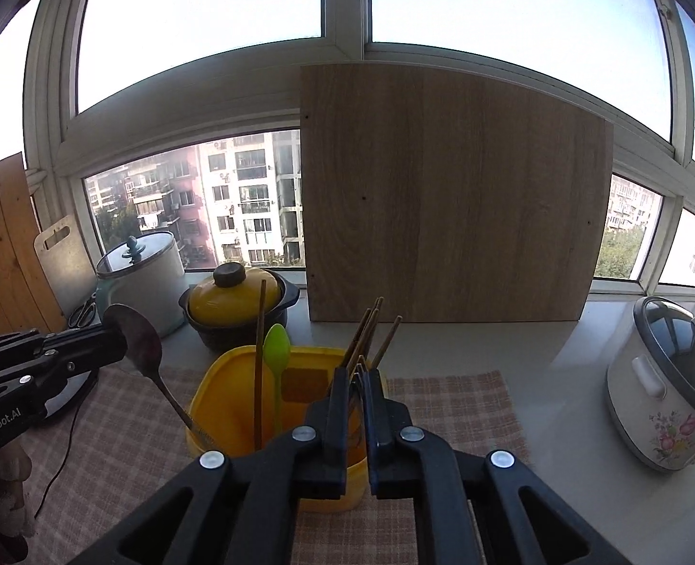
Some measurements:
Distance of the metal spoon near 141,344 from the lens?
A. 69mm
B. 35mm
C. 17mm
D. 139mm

D. 139mm

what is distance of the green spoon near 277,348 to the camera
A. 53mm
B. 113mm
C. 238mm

C. 238mm

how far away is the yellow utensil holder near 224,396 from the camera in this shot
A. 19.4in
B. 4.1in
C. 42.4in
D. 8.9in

D. 8.9in

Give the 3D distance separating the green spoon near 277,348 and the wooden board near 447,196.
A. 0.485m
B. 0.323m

B. 0.323m

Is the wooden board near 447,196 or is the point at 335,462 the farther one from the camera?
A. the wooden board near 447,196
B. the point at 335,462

A. the wooden board near 447,196

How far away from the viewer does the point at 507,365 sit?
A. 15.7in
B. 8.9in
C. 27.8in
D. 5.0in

A. 15.7in

